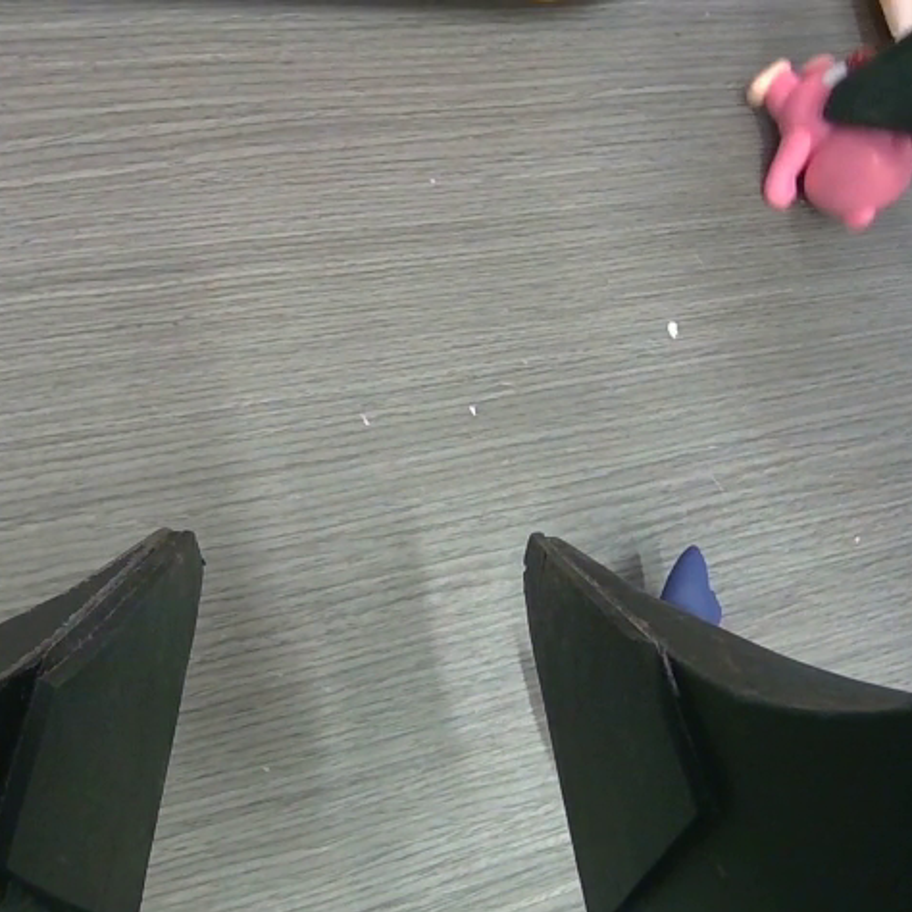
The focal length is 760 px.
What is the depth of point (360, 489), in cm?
22.3
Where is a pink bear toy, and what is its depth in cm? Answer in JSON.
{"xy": [857, 172], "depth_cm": 25.6}
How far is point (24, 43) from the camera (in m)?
0.226
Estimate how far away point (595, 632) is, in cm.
10.7
